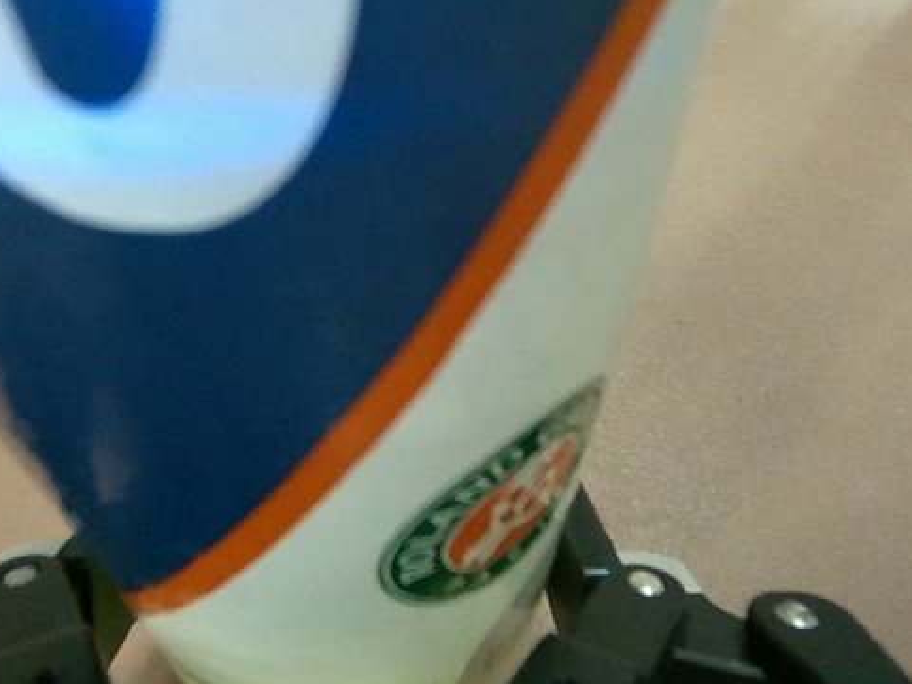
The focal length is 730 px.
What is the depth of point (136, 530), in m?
0.091
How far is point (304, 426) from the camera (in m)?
0.082
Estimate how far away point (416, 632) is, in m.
0.093
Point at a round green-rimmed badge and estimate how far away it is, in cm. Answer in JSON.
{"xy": [489, 518], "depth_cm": 8.3}
